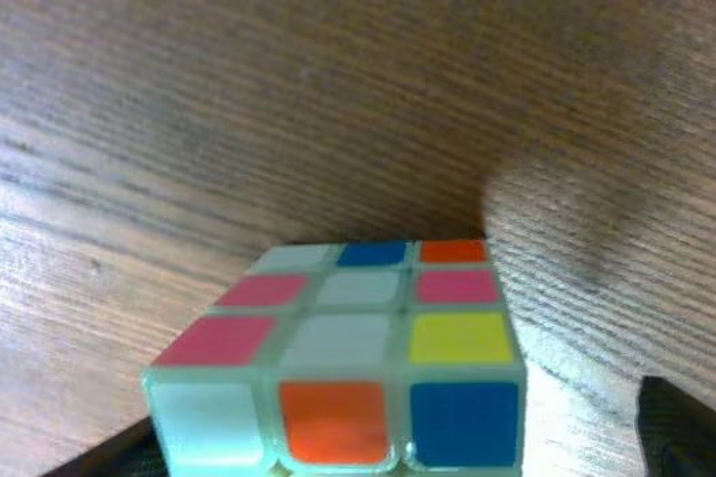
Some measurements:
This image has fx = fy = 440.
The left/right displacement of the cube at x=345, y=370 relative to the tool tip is 1.0 cm left.
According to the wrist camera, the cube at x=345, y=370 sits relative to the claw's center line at 2.9 cm up.
